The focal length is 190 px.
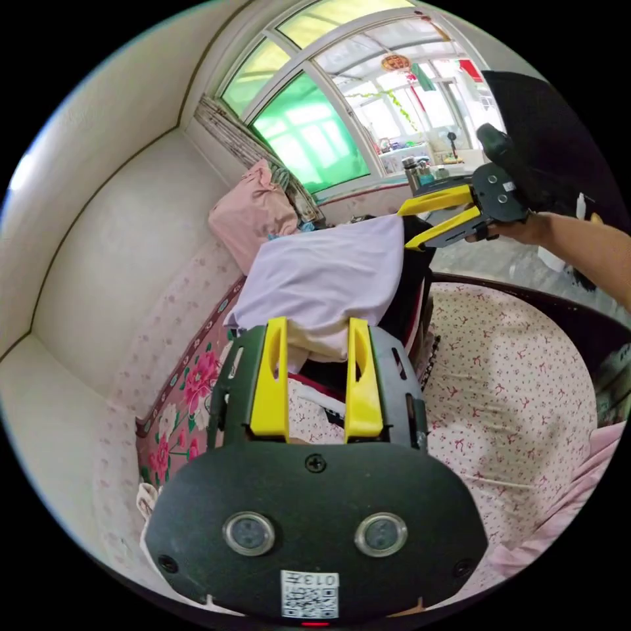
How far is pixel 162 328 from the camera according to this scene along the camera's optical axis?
1936 millimetres

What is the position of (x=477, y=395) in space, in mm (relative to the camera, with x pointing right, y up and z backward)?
(445, -212, -375)

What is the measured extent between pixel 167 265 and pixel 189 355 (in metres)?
1.201

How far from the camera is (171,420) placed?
56.46 inches

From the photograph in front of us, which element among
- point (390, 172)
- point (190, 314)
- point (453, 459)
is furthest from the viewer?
point (190, 314)

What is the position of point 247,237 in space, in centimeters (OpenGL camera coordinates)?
(-77.7, 89.8, -182.7)

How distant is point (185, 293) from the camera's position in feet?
6.699

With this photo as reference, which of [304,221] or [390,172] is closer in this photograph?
[390,172]

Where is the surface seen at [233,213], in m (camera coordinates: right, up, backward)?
(-0.874, 1.087, -1.594)

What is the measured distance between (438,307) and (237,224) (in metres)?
1.963

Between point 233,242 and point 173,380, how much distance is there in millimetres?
1963

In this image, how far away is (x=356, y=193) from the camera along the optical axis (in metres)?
1.250

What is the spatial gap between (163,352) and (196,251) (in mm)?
1445

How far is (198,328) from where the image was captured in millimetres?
2243

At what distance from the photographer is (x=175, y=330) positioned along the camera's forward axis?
205.7 cm

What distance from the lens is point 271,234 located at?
1.704 m

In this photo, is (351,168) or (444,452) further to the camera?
(351,168)

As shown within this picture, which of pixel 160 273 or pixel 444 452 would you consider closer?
pixel 444 452

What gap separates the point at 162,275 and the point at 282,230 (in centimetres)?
165.0

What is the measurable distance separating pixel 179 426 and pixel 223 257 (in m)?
2.105

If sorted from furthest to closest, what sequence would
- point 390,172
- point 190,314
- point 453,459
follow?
point 190,314
point 390,172
point 453,459

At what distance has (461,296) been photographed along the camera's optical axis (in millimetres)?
561

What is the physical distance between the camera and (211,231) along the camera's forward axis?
2055mm
